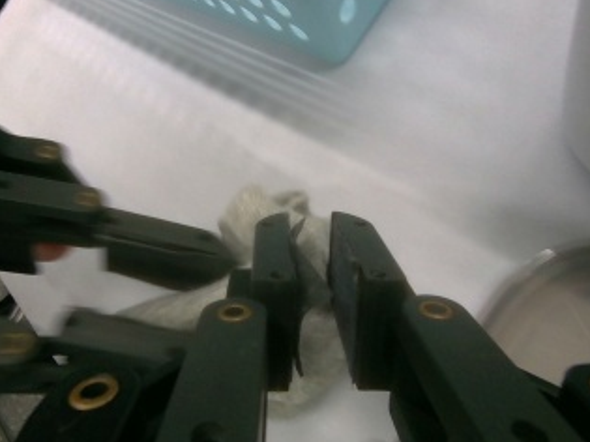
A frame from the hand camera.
Which has the larger depth value, the spot at (495,302) or the spot at (135,107)?
spot at (135,107)
How far is the spot at (141,210) away from the spot at (19,351), in centimetres? Just the number.
12.3
For this image, determine the depth of the spot at (19,351). Report lengths in centimetres. Just the number.
8.7
What's the camera's distance to the spot at (422,244), in centimetres? Just the number.
14.4
The spot at (90,259) is how far from the camera, in centimetres? Just the number.
21.2
Estimate how far from the lens the spot at (141,210) is. Report lengths in centimetres. Just the number.
20.3
How far does the spot at (143,287) lie from the point of view of this shot, in centimetres? Just the number.
19.3
